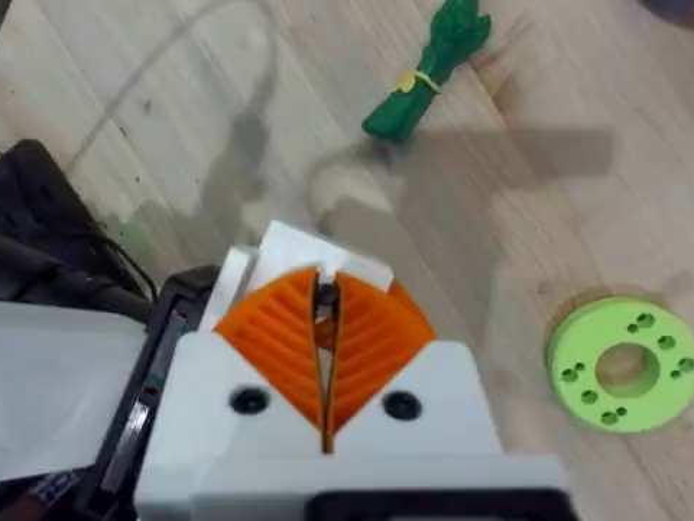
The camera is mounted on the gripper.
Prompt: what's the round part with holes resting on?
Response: It's lying on a light wooden surface.

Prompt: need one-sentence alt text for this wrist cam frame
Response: A white gripper with orange ribbed fingers over a light wood surface, with a green bundle and a lime-green ring nearby.

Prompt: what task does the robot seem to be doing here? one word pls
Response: Grasping

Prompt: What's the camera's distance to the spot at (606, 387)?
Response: 36.8 cm

